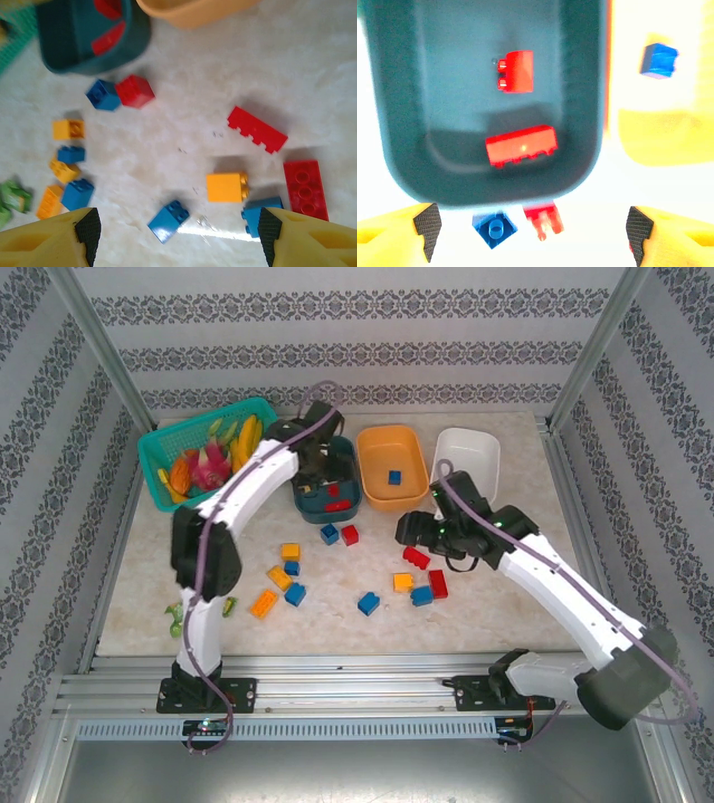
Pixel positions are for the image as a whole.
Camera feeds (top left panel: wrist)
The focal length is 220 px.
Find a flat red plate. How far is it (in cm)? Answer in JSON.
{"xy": [304, 181], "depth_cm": 22.0}
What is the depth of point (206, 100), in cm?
28.4
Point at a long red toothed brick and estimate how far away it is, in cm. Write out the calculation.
Position in the image: (258, 129)
Endpoints: (230, 115), (281, 147)
Size in pixels = sqrt((281 - 230)^2 + (147 - 115)^2) = 60 px
Actual size ≈ 6.2 cm
Distance from the camera = focal length * actual size / size in pixels = 220 * 6.2 / 60 = 22.7 cm
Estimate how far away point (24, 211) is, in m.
0.42
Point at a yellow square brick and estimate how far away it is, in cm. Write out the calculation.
Position in the image: (226, 186)
Endpoints: (207, 187), (248, 187)
Size in pixels = 248 - 207 = 41 px
Actual size ≈ 4.7 cm
Distance from the camera = focal length * actual size / size in pixels = 220 * 4.7 / 41 = 25.2 cm
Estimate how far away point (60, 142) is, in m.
0.40
